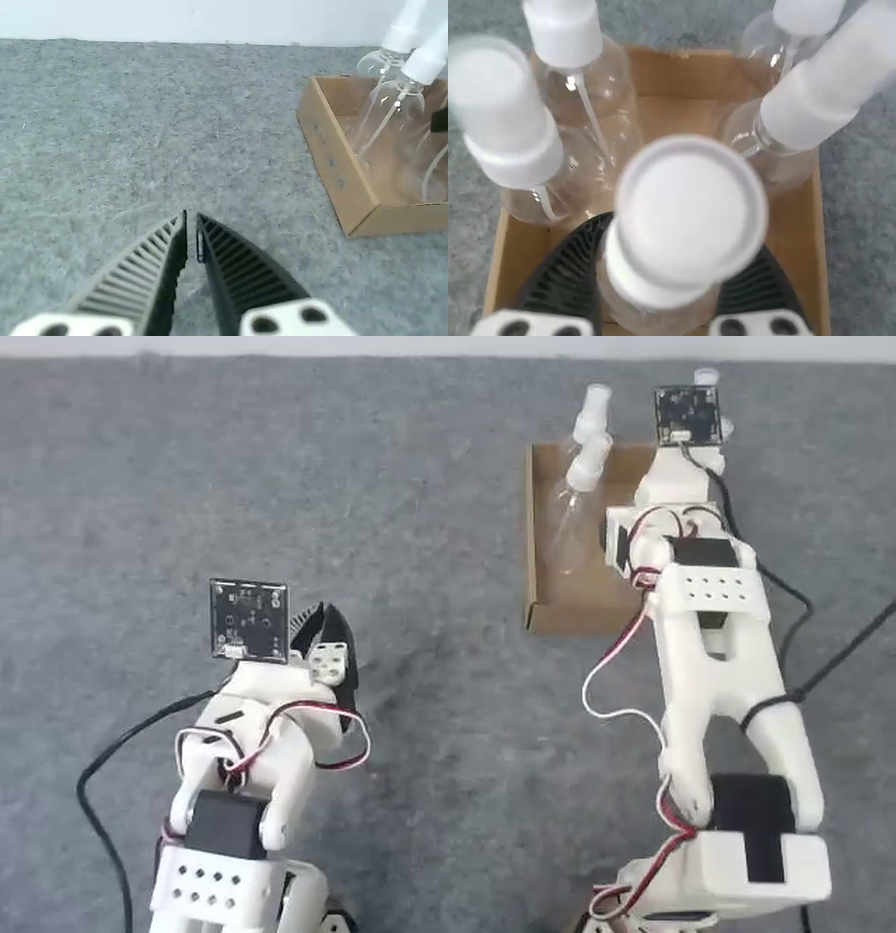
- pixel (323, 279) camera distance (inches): 8.9
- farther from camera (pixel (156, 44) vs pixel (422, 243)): pixel (156, 44)
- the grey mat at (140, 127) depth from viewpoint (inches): 12.2
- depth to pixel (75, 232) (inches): 9.3
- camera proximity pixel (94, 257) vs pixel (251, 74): pixel (94, 257)
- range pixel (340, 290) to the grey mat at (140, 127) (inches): 8.8
